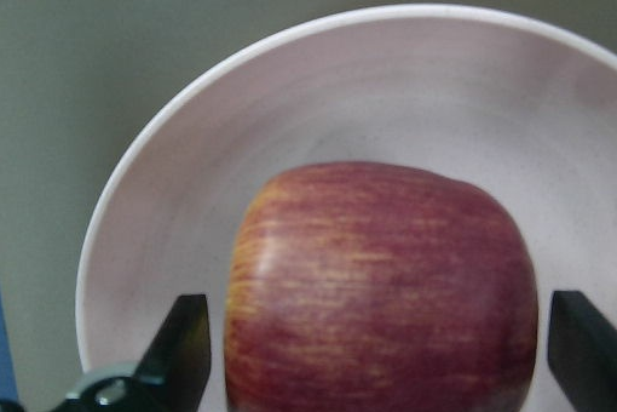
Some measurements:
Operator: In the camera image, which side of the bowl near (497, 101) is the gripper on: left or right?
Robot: left
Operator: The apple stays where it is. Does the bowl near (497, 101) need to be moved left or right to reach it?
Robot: left
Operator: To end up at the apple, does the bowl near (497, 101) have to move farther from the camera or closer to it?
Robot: closer
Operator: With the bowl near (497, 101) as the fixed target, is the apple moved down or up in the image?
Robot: up
